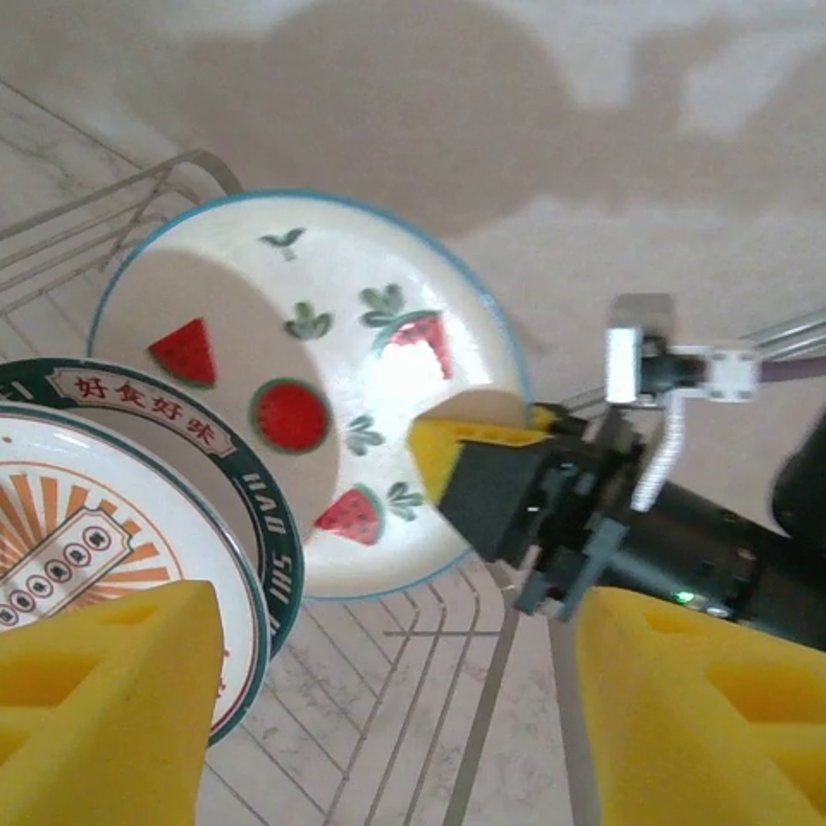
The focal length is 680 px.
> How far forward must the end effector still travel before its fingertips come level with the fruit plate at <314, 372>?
213 millimeters.
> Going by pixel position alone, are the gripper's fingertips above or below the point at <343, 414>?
Below.
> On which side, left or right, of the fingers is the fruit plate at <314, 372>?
Left.
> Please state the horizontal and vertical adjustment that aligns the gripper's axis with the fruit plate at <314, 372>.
Left: 43 millimeters; down: 67 millimeters.
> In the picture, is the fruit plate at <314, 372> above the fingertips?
Yes.
